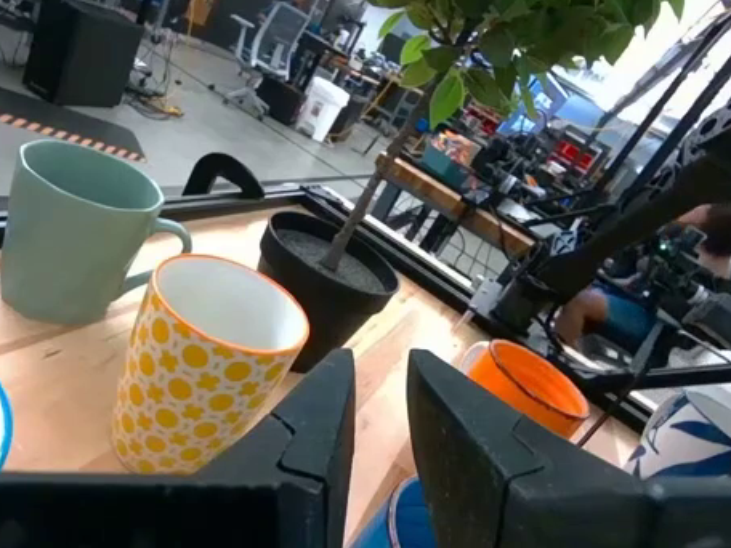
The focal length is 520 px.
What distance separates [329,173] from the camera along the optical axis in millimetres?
4508

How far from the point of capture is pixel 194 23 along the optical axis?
15.999ft

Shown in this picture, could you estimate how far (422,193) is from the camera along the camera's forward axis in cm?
179.1

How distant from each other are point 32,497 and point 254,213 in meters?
0.657

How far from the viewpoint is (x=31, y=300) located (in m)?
0.319

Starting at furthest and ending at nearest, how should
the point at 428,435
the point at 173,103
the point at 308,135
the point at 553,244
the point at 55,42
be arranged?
1. the point at 308,135
2. the point at 173,103
3. the point at 55,42
4. the point at 553,244
5. the point at 428,435

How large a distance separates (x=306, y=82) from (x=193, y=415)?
16.934 feet

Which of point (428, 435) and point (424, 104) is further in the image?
point (424, 104)

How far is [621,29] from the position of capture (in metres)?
0.310

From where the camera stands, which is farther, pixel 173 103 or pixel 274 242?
pixel 173 103

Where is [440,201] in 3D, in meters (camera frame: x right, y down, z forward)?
(0.248, -0.244, 1.762)

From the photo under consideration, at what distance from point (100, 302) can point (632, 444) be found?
62.0 cm

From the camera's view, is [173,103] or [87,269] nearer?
[87,269]

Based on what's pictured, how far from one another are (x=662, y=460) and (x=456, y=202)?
4.648 feet

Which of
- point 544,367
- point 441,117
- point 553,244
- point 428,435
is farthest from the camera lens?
point 553,244

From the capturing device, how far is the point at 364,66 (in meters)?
4.981

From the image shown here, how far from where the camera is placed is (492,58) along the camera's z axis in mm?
332

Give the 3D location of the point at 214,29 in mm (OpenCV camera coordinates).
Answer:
(-1471, -2372, 4984)

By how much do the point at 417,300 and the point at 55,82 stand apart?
311.3cm

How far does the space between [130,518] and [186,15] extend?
555.2 cm

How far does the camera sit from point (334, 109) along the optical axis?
4992 mm

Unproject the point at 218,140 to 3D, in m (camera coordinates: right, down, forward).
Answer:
(-1.105, -1.006, 3.867)

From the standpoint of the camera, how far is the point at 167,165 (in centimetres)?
300.8
